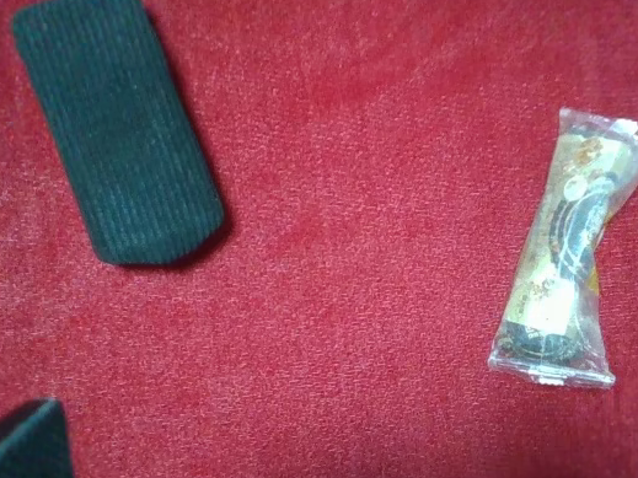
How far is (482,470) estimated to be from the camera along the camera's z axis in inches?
14.34

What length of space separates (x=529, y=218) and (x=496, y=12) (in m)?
0.10

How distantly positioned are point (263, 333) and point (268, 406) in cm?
3.4

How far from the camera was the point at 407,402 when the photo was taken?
0.36 metres

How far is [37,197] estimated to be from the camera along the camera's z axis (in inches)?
13.01

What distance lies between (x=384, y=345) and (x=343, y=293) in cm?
3.3

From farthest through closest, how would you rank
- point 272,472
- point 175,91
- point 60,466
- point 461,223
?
point 461,223, point 272,472, point 175,91, point 60,466

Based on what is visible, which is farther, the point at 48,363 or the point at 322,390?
the point at 322,390

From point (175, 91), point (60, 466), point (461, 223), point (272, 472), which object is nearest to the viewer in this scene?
point (60, 466)

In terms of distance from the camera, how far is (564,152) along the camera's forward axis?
361 millimetres

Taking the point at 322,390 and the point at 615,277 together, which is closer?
the point at 322,390

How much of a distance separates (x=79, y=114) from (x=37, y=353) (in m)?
0.10

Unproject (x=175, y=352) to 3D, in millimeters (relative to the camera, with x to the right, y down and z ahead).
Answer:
(-65, 51, 338)

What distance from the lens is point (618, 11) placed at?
395 millimetres

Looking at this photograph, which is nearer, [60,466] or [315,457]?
[60,466]

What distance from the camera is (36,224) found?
1.081 ft

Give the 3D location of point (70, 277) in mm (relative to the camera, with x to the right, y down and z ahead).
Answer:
(-109, 17, 331)

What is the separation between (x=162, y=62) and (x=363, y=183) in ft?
0.35

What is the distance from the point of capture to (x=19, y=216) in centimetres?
32.8

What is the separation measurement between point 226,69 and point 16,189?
0.352 feet

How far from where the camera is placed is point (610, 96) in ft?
1.28

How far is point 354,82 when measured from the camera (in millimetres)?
363

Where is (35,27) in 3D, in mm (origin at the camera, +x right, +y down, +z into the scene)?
(-115, -85, 310)
